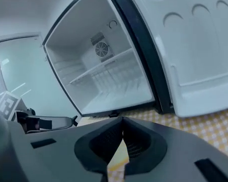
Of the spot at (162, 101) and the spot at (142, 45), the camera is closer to the spot at (142, 45).
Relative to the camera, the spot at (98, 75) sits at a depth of 49.2 cm.
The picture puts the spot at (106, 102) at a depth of 37.9 cm.
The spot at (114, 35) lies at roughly 33.8 cm from the camera.
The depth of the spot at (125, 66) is 40.6 cm.
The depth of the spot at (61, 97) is 141.0 cm.
